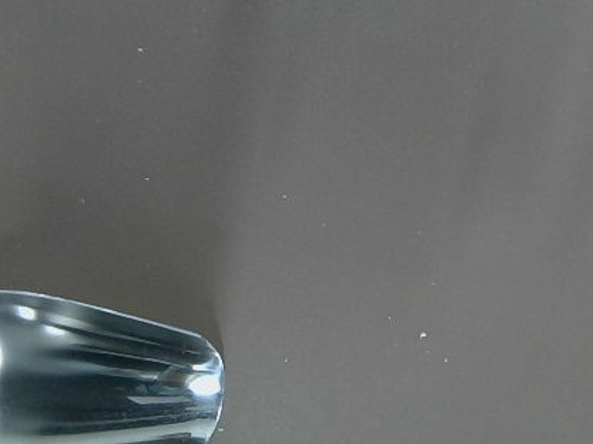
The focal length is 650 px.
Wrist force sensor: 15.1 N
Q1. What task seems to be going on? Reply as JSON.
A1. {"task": "unclear"}

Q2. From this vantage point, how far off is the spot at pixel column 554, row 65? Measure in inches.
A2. Approx. 13.0 inches

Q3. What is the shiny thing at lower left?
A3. It is a smooth, silvery object with a rounded end, only partly in view, so its exact type is unclear.

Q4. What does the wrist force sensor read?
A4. 15.1 N

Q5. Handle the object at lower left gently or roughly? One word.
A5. Gently

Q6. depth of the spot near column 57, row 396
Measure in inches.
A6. Approx. 12.0 inches

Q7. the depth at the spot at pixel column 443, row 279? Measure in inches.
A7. Approx. 13.1 inches

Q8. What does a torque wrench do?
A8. It tightens a bolt or nut to a chosen torque.

